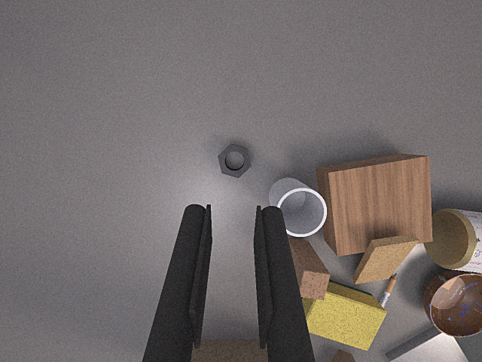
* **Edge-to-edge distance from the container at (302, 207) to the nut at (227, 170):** 0.040 m
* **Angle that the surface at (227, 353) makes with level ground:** 90°
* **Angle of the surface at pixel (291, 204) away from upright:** 90°
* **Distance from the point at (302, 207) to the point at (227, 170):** 0.112 m
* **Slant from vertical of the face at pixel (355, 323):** 90°
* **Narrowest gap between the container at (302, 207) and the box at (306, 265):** 0.033 m
